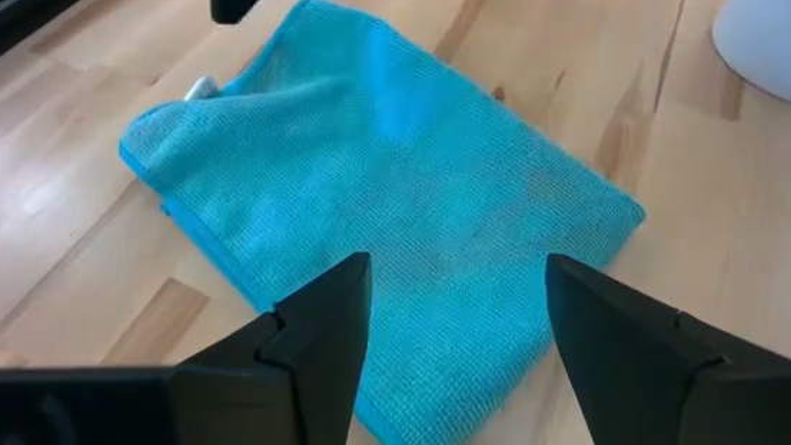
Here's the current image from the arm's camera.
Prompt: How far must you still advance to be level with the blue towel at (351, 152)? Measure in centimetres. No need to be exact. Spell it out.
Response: twelve centimetres

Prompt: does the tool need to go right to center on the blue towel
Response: no

